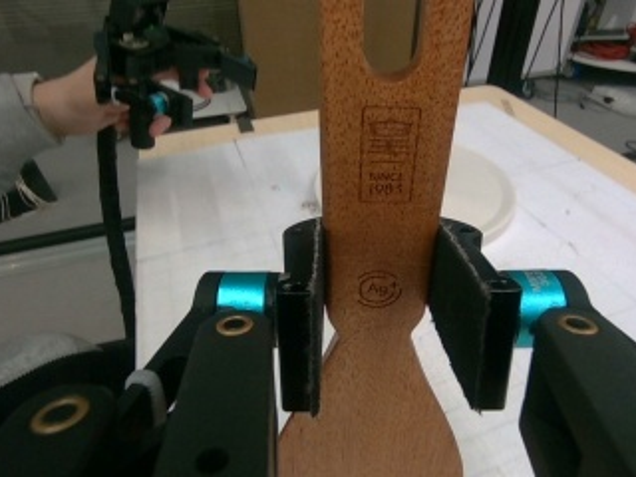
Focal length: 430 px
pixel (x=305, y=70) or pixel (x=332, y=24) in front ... Pixel (x=332, y=24)
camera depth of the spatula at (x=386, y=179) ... 9 cm
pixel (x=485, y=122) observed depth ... 59 cm
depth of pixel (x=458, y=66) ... 8 cm
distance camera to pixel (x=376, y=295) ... 10 cm
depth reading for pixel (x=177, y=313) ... 34 cm
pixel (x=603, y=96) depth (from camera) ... 227 cm
